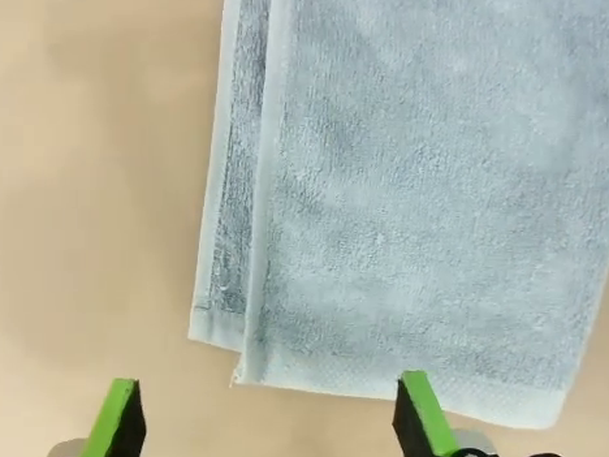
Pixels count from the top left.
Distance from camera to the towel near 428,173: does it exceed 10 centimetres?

yes

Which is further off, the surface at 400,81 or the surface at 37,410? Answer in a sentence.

Comparing the surface at 400,81 with the surface at 37,410, the object at greater depth is the surface at 37,410.

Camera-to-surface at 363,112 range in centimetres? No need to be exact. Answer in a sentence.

In this image, the depth of the surface at 363,112 is roughly 18 centimetres.

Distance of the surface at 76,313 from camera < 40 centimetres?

yes

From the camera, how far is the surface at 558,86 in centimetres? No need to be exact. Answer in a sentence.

The surface at 558,86 is at a depth of 17 centimetres.

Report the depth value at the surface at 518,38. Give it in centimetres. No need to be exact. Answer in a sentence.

The picture puts the surface at 518,38 at a depth of 17 centimetres.

